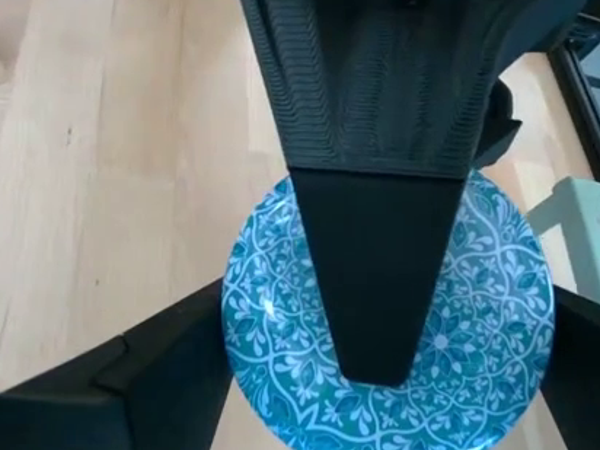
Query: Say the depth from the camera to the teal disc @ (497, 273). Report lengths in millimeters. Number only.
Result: 88
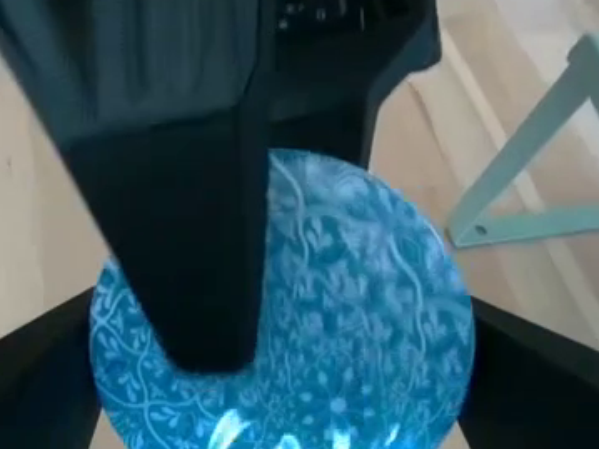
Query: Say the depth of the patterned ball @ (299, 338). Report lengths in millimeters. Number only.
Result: 86
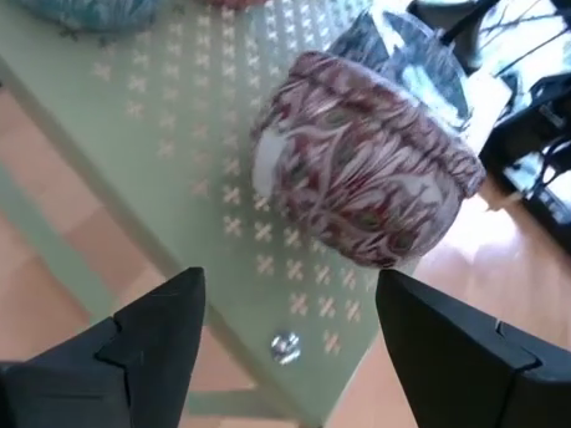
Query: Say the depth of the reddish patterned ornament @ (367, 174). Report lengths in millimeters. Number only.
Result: 104
